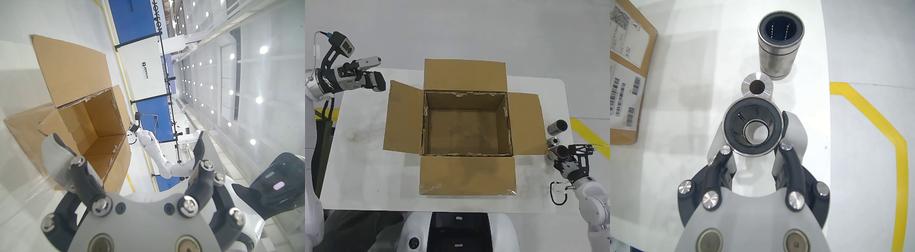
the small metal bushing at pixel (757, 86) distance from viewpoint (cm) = 13
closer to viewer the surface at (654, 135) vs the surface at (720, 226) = surface at (720, 226)
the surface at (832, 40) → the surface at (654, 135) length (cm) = 121
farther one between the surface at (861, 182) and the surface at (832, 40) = surface at (832, 40)
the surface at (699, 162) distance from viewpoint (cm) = 18
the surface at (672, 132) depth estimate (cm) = 19
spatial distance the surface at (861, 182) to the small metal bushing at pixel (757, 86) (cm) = 94
